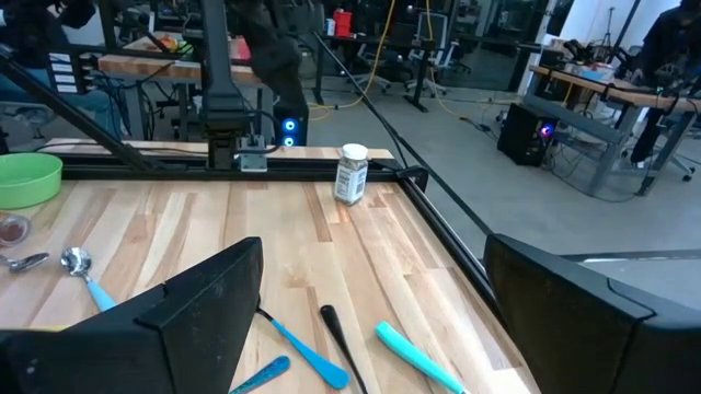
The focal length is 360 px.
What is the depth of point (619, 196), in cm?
307.0
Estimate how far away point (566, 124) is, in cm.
324.9
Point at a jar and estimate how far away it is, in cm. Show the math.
Location: (352, 172)
Endpoints: (347, 203), (356, 144)
Size in pixels = sqrt((356 - 347)^2 + (203 - 144)^2) = 60 px
True size ≈ 11.0 cm
Depth = focal length * true size / size in pixels = 360 * 11.0 / 60 = 66.0 cm
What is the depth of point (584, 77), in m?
3.035
